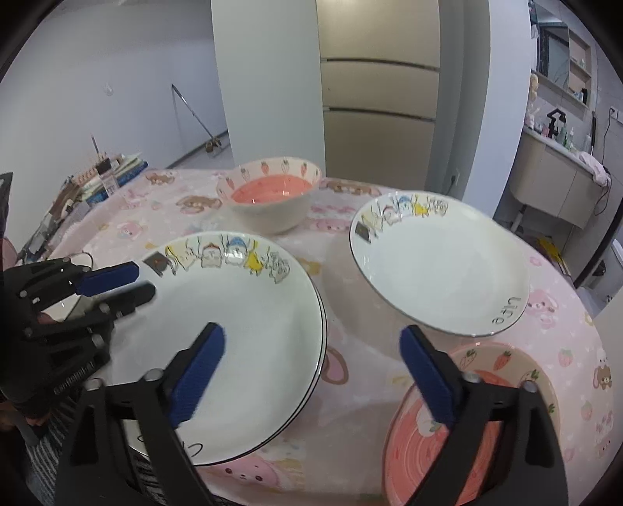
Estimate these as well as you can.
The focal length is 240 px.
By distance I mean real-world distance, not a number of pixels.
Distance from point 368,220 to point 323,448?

They're about 22.0 cm apart.

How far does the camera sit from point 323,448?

I'd say 12.1 cm.

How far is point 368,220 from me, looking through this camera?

About 25.3 cm.

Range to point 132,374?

Roughly 14.4 cm from the viewpoint.

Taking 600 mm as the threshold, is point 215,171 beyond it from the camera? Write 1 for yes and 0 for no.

0

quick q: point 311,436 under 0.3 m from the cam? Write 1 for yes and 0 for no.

1

